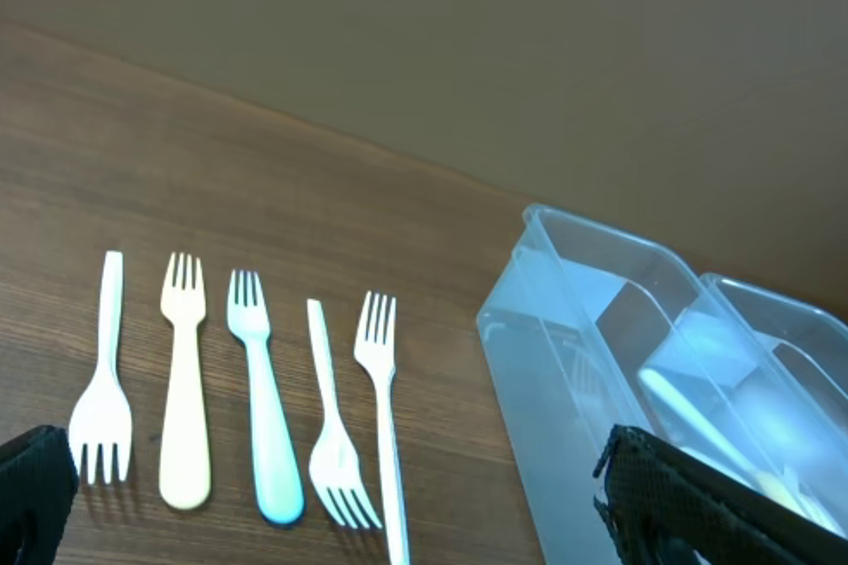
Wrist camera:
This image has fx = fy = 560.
1. With x growing to the right, is centre_x minus the white utensil handle at pixel 187,460's x less than zero?
[A] yes [B] no
B
2. Should someone behind the camera, looking the same way, grab the white utensil handle at pixel 187,460 with their right or left hand if they want to reach across their body?
[A] right [B] left
A
